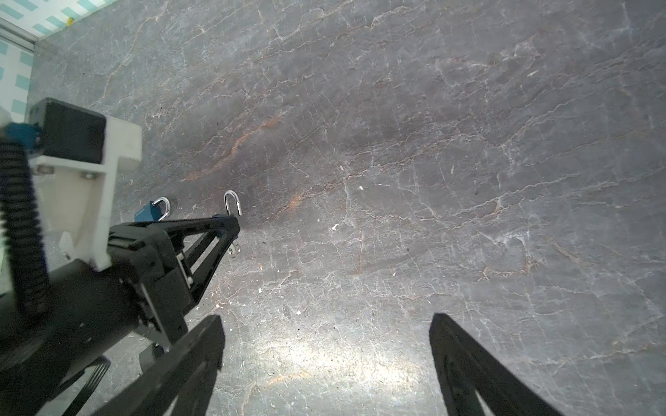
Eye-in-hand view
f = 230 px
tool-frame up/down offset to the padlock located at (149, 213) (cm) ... 7.5 down
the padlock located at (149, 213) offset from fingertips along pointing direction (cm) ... 22.3
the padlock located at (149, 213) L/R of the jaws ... left
